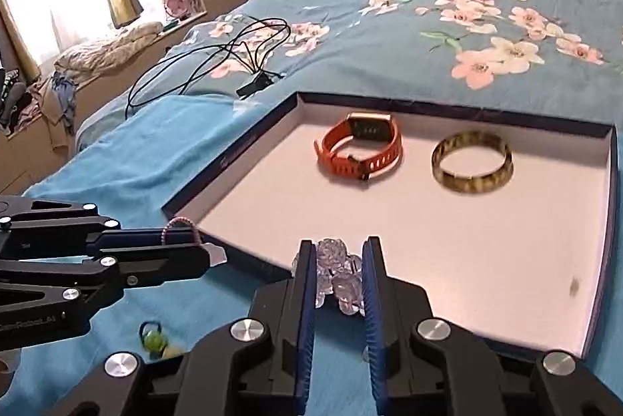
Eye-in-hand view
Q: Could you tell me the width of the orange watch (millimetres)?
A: Close to 69 mm.
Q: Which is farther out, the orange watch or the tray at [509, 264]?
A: The orange watch, it's more distant.
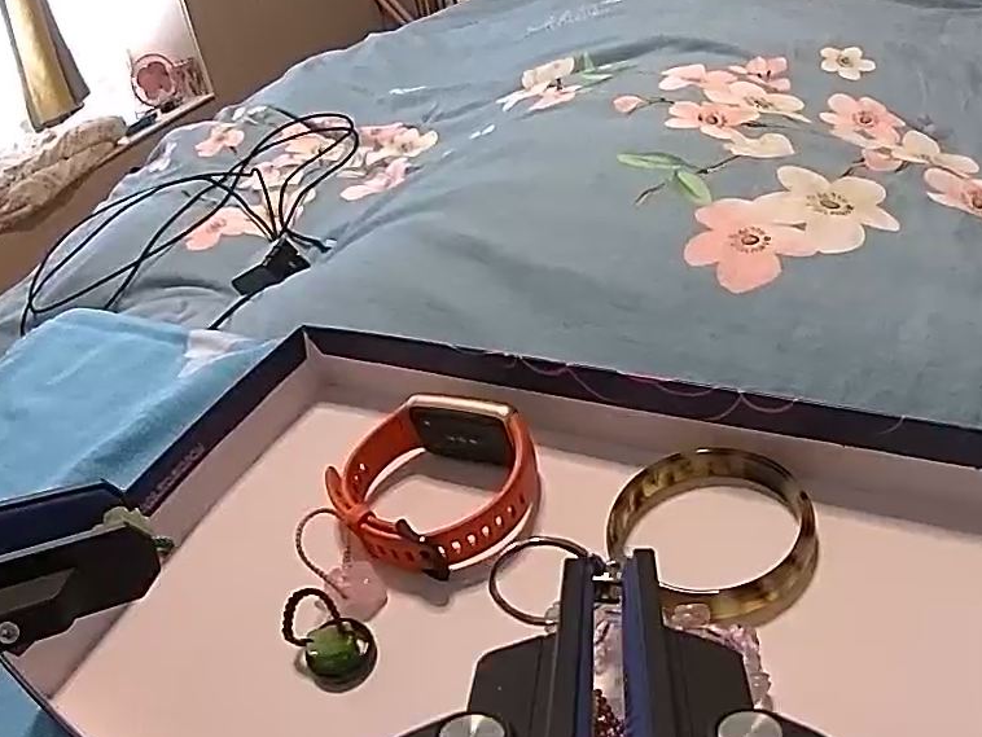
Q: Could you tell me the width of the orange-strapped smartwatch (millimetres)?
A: Close to 66 mm.
